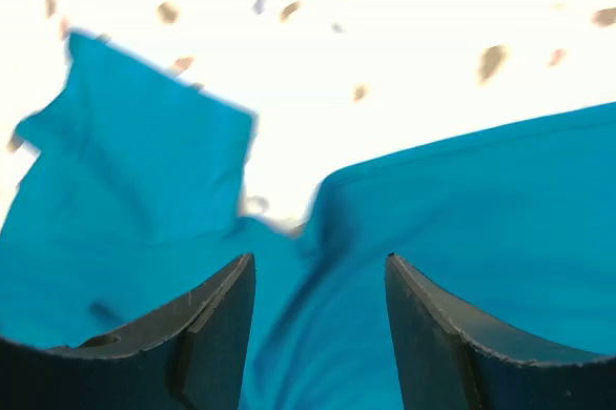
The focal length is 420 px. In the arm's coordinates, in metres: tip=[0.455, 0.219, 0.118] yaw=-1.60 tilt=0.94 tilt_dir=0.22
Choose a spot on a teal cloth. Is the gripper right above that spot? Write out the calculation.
Teal cloth: at (522, 216)
Going straight down, the gripper lands at: (376, 249)
Offset right in the picture ≈ 0.080 m
Offset up in the picture ≈ 0.019 m
Picture right, in the arm's axes = (cos(yaw), sin(yaw)) = (cos(-1.60), sin(-1.60)) = (-0.029, -1.000)
Picture up, in the arm's axes = (-sin(yaw), cos(yaw)) = (1.000, -0.029)
Move = offset right × picture right + offset up × picture up = 0.080 × (-0.029, -1.000) + 0.019 × (1.000, -0.029) = (0.017, -0.081) m
Target = tip + move = (0.455, 0.219) + (0.017, -0.081) = (0.472, 0.138) m
Distance to move = √(0.017² + (-0.081)²) = 0.083 m
Lined up (within 0.02 m)? 0.083 ≥ 0.02, so no
